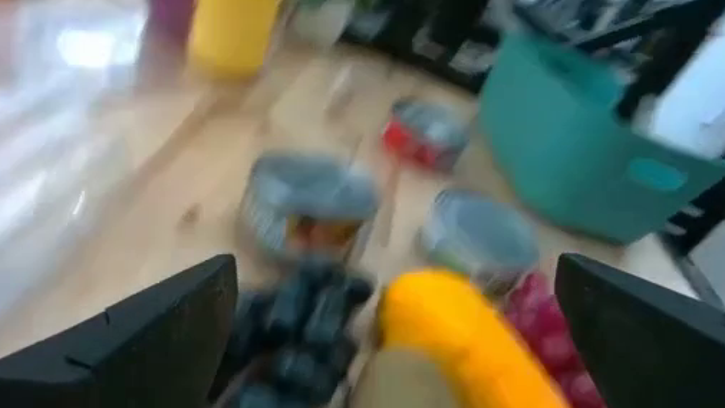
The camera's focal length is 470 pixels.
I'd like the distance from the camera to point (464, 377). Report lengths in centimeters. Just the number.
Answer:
21.7
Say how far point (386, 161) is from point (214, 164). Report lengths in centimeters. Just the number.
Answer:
16.5
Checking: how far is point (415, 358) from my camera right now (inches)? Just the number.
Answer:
8.2
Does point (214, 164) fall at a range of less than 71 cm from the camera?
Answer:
Yes.
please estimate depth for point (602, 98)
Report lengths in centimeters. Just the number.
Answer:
62.8
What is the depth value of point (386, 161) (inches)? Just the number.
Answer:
17.1
